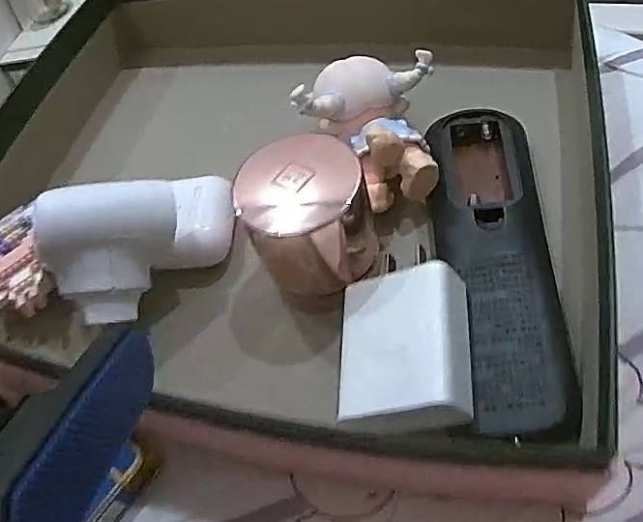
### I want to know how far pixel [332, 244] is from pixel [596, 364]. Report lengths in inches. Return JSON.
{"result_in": 3.7}

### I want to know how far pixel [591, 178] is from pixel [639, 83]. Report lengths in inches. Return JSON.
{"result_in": 4.4}

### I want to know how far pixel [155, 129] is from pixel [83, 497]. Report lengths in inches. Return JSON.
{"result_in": 10.3}

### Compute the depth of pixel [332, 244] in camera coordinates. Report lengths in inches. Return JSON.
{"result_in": 7.8}

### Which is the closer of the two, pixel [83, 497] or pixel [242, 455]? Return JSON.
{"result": "pixel [83, 497]"}

